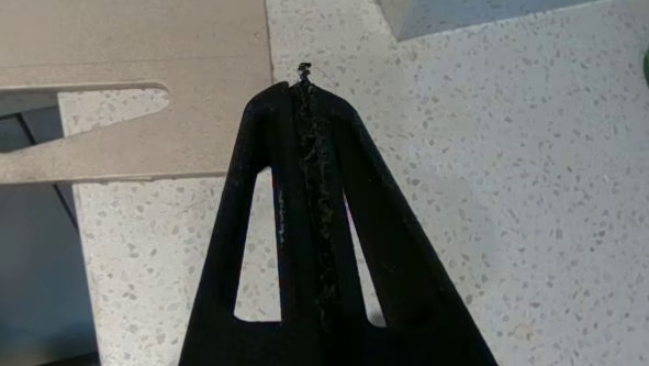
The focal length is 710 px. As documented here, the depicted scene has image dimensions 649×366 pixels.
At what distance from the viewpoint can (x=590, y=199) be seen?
346 millimetres

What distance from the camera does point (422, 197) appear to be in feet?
1.099

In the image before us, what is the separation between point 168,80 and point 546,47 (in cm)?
19.5

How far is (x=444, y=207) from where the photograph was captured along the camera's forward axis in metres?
0.335

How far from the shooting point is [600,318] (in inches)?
12.66

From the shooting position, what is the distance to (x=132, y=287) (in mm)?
300

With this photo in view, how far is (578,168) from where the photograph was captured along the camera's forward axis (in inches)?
13.87

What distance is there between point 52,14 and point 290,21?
12.3 cm

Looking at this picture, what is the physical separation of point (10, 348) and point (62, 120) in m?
0.700

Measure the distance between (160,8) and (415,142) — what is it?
145mm

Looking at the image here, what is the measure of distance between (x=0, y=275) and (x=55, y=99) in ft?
1.203

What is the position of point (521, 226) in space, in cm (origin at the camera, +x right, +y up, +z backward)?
(8.6, -1.9, -33.5)

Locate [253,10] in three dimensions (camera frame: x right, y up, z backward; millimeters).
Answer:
(-38, 89, -361)

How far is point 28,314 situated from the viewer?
0.780 m

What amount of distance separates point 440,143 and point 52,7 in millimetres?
207

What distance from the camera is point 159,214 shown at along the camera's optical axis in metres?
0.314

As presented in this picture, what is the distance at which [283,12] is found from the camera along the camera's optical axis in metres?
0.366

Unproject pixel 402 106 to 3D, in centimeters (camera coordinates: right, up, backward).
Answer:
(3.6, 3.8, -35.3)
